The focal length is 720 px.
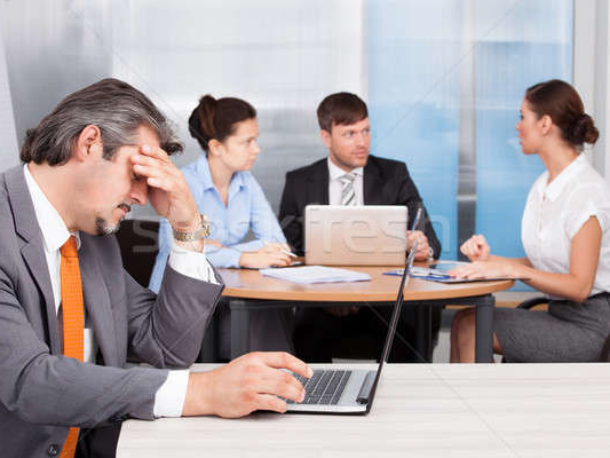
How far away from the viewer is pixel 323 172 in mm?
3600

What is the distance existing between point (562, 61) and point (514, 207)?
1.06m

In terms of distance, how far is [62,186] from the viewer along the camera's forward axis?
132 cm

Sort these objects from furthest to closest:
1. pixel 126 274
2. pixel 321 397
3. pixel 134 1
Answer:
pixel 134 1 > pixel 126 274 > pixel 321 397

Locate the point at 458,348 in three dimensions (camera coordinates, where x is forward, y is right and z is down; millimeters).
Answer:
(2760, 583, 455)

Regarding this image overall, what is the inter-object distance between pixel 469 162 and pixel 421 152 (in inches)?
13.6

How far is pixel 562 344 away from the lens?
8.20 feet

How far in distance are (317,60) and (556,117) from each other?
268 cm

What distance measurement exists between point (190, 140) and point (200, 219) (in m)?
3.75

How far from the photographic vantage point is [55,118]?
4.29 feet

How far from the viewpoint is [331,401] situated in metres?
1.14

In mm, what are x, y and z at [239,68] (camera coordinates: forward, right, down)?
(5105, -462, -1138)

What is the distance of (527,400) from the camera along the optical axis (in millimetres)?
1171

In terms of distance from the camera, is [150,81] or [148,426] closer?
[148,426]

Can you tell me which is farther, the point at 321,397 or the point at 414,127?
the point at 414,127

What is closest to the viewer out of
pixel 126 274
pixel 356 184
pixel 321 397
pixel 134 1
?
pixel 321 397

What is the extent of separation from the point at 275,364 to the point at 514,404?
383 millimetres

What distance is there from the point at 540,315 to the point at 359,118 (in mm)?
1442

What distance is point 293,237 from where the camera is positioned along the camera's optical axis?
354cm

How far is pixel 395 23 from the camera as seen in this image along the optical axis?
510cm

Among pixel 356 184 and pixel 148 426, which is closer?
pixel 148 426

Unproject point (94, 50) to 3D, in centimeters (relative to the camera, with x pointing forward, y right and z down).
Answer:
(513, -150, -127)

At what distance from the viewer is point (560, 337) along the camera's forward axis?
8.26 ft
